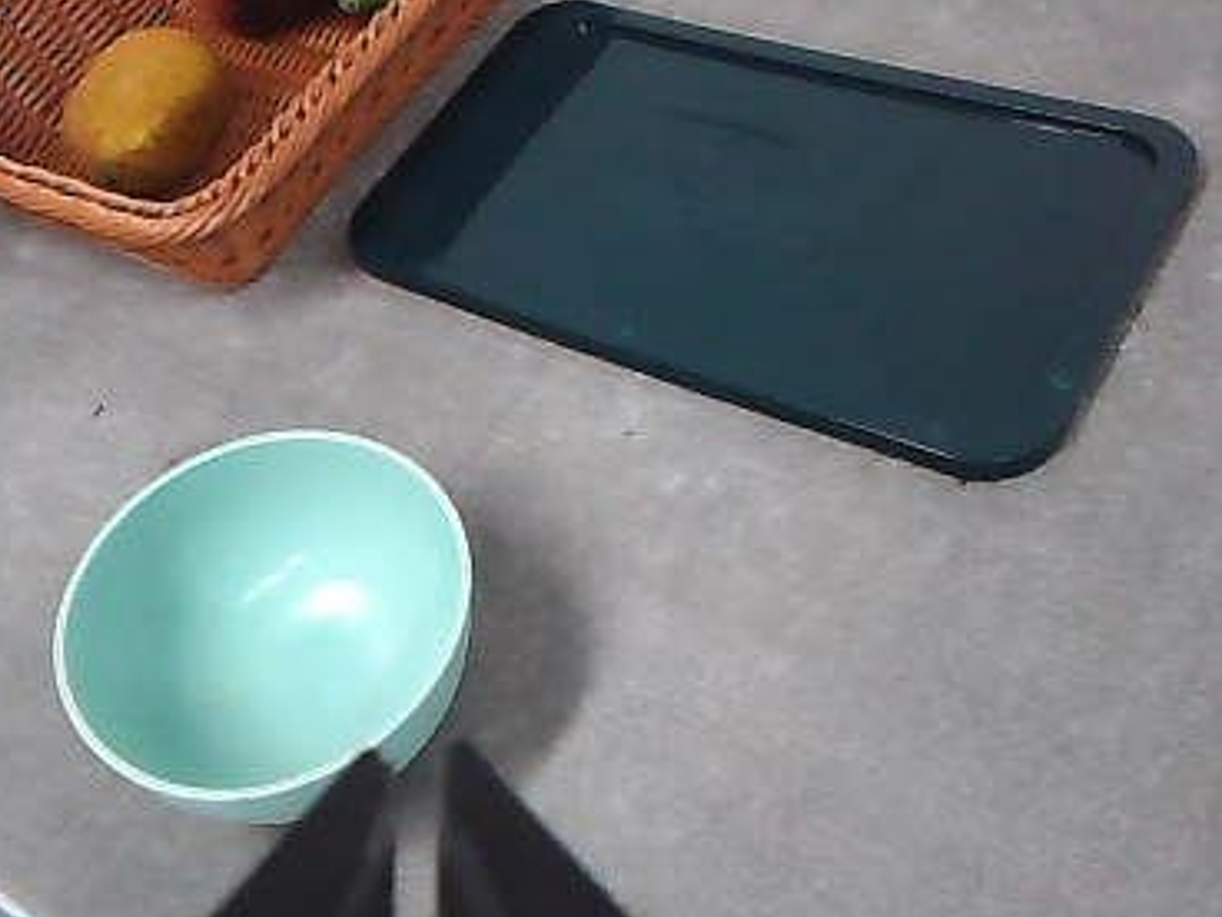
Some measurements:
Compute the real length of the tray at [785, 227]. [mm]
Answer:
270 millimeters
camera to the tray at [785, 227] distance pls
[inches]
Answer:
20.8 inches
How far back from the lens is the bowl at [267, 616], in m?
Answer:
0.454 meters
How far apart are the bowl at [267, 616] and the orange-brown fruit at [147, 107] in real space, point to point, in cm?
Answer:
21.9 centimeters
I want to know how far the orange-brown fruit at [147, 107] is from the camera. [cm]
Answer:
56.7 centimeters
